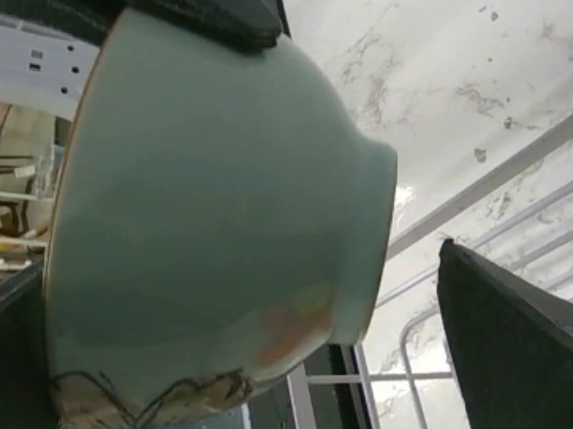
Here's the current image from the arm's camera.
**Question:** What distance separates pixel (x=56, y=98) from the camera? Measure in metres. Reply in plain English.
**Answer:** In camera coordinates, pixel (x=56, y=98) has a depth of 0.464 m.

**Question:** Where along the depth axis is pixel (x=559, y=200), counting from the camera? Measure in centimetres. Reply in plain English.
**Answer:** Pixel (x=559, y=200) sits 32.5 cm from the camera.

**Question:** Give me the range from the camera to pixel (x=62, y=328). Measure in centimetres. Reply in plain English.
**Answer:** The camera is separated from pixel (x=62, y=328) by 11.5 cm.

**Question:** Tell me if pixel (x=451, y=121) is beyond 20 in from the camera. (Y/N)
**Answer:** N.

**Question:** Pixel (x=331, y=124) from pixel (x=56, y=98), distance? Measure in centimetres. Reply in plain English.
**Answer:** The direct distance between pixel (x=331, y=124) and pixel (x=56, y=98) works out to 38.1 cm.

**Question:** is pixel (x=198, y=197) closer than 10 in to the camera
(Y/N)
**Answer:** Y.

